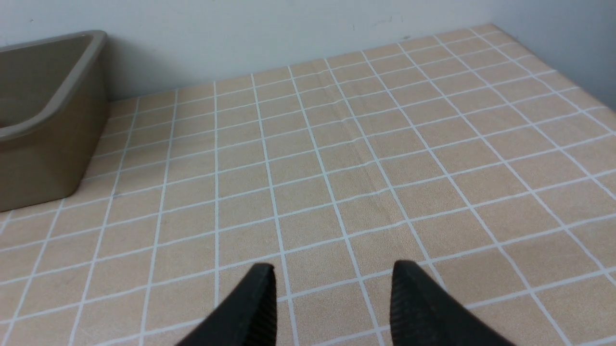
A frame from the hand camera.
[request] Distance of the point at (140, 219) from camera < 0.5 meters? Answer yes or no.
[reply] yes
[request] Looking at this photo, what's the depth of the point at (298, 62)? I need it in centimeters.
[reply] 56.9 centimeters
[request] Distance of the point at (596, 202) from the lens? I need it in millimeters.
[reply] 314 millimeters
